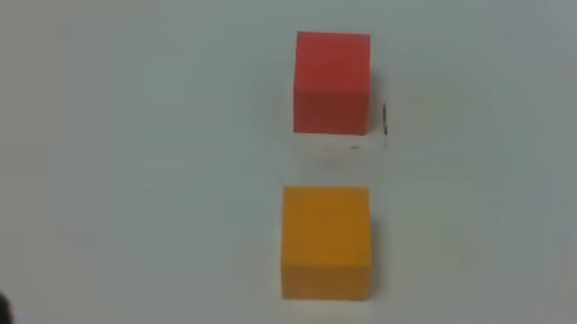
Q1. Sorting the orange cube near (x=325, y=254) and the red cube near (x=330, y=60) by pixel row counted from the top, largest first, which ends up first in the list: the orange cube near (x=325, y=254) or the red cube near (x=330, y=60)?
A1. The orange cube

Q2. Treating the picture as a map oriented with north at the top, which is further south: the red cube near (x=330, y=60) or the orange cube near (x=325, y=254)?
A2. The orange cube

